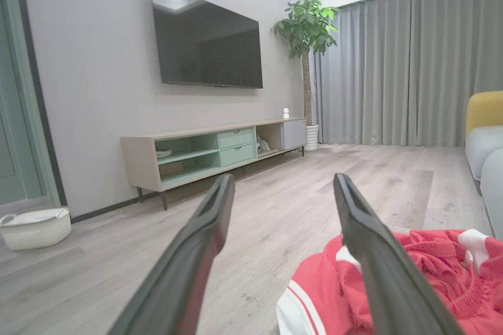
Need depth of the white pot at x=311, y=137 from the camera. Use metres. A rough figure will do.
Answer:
Approx. 3.49 metres.
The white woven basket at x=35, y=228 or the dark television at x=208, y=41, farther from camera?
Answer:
The dark television.
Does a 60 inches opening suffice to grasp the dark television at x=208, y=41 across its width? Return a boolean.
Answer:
True
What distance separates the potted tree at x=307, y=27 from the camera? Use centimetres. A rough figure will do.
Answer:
Approx. 307 centimetres.
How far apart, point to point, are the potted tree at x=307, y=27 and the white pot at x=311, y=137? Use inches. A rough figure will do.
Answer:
Approx. 56 inches.
